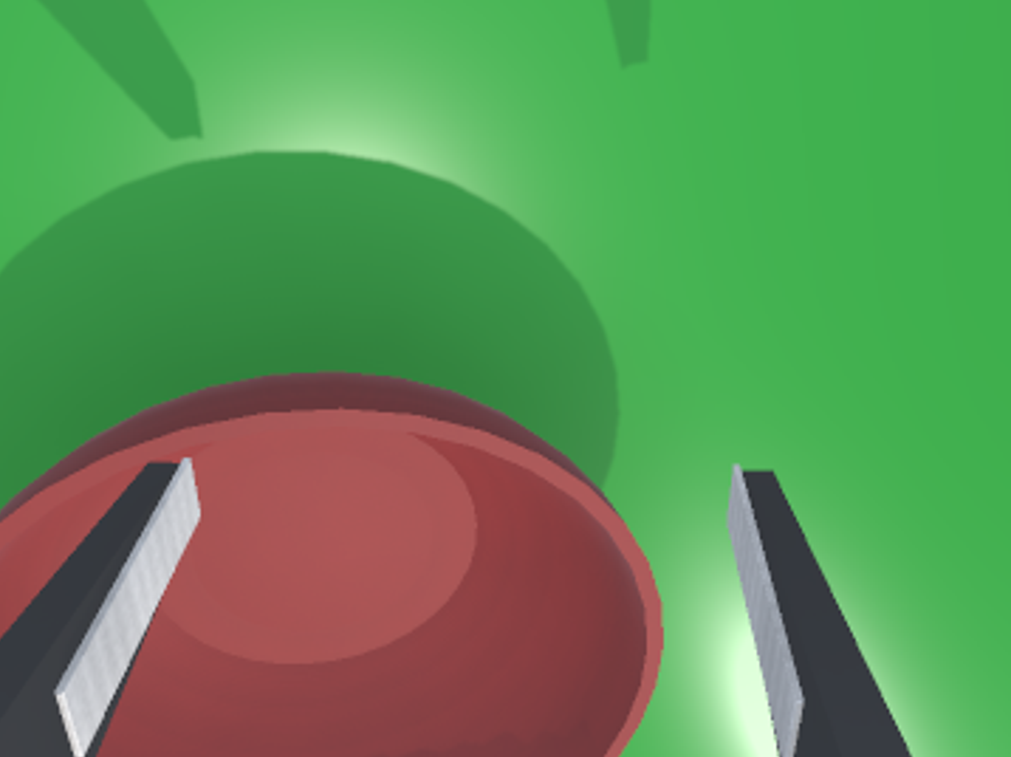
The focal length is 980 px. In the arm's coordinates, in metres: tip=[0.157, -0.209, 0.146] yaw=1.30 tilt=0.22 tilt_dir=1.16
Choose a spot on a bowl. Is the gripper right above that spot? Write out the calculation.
Bowl: at (337, 611)
Spot straight below the gripper: (416, 259)
Offset right in the picture ~ -0.020 m
Offset up in the picture ~ -0.077 m
Picture right, in the arm's axes = (cos(yaw), sin(yaw)) = (cos(1.30), sin(1.30)) = (0.267, 0.964)
Picture up, in the arm's axes = (-sin(yaw), cos(yaw)) = (-0.964, 0.267)
Move = offset right * picture right + offset up * picture up = -0.020 * (0.267, 0.964) + (-0.077) * (-0.964, 0.267) = (0.069, -0.040) m
Goal = tip + move = (0.157, -0.209) + (0.069, -0.040) = (0.226, -0.249) m
Length of the move = sqrt(0.069**2 + (-0.040)**2) = 0.080 m
Lined up (within 0.02 m)? 0.080 >= 0.02, so no
